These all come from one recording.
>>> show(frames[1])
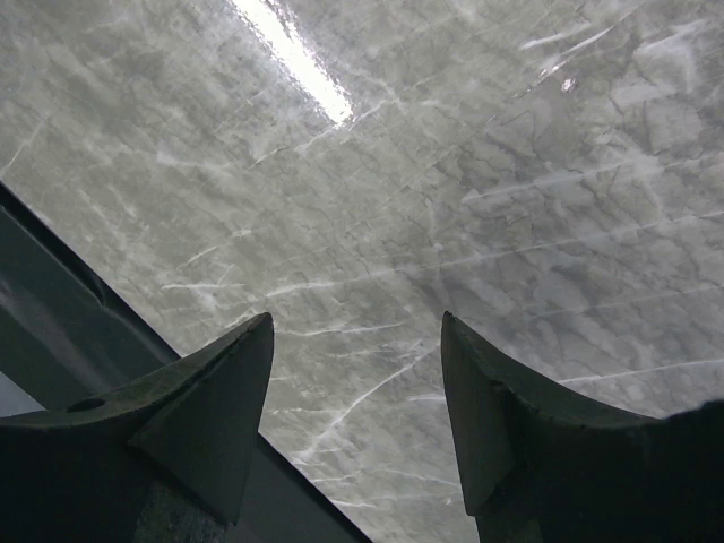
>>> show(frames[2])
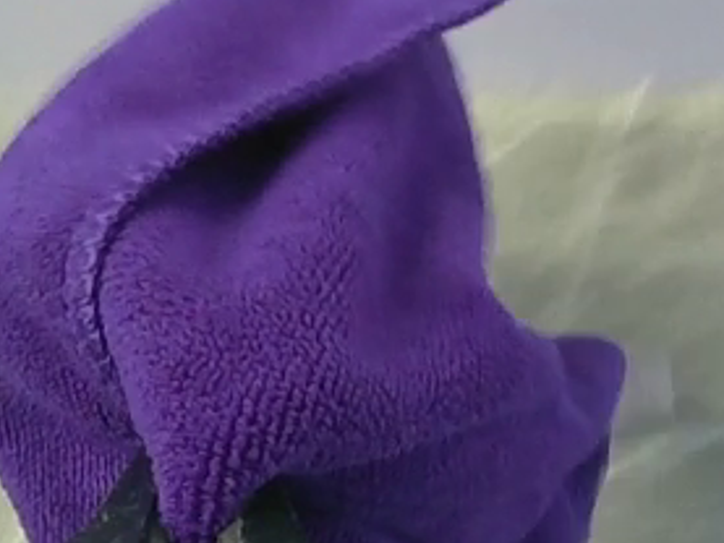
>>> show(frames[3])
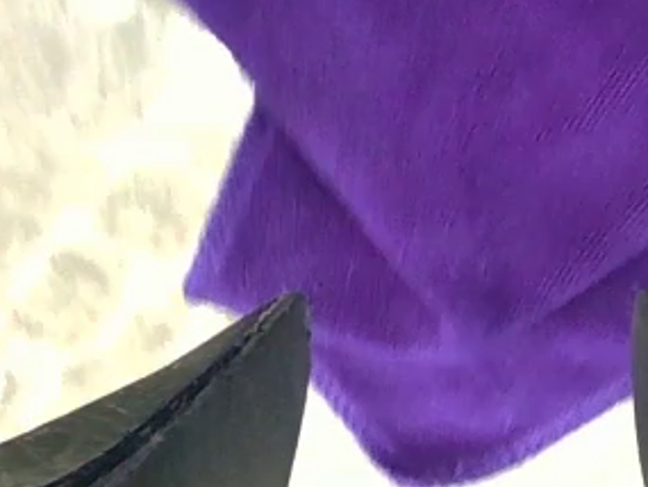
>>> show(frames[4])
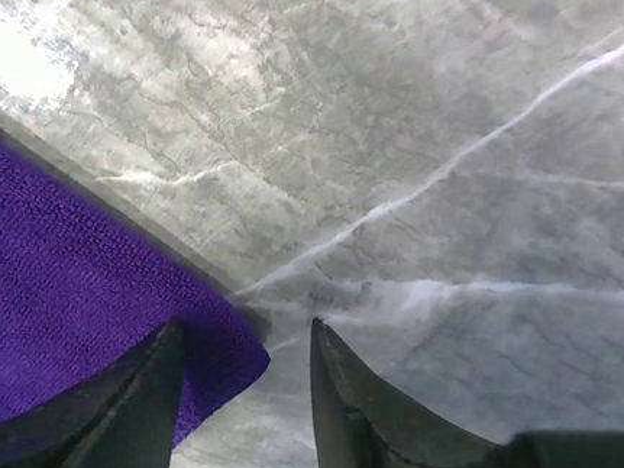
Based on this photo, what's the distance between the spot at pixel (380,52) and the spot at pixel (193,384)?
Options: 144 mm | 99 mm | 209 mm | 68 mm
99 mm
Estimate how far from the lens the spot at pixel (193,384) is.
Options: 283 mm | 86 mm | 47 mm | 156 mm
156 mm
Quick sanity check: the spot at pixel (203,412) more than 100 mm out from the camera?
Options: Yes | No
Yes
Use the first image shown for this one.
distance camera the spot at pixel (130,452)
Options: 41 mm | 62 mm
62 mm
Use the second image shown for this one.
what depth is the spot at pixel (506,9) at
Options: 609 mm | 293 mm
609 mm
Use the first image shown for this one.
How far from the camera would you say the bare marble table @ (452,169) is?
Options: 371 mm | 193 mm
193 mm
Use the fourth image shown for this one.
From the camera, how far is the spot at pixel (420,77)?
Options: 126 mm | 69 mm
126 mm
